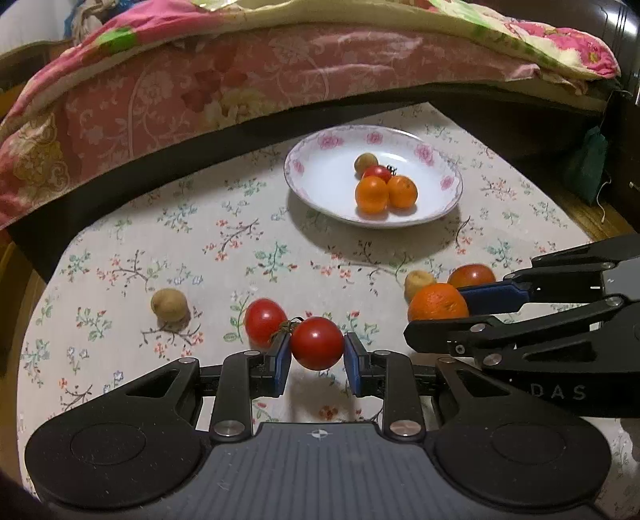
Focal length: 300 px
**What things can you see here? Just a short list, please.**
Grippers, tomatoes, plate, round produce, floral cloth, bedding

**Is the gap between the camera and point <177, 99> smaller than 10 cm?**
no

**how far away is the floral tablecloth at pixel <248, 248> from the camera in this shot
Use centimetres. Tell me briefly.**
Estimated at 26.5 cm.

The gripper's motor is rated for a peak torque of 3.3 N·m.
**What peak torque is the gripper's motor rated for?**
3.3 N·m

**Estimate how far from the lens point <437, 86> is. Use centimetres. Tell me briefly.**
39.2 cm.

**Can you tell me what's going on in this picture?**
A black robotic gripper reaches over a table with a flowery cloth, holding red tomatoes between its jaws, with more small round produce scattered around and on a plate.

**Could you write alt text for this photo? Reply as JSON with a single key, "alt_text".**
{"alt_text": "Black gripper jaws around two red tomatoes on a flower-patterned cloth, with a plate of small round produce behind and a second gripper at the right"}

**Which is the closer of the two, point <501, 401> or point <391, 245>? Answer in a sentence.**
Point <501, 401> is nearer.

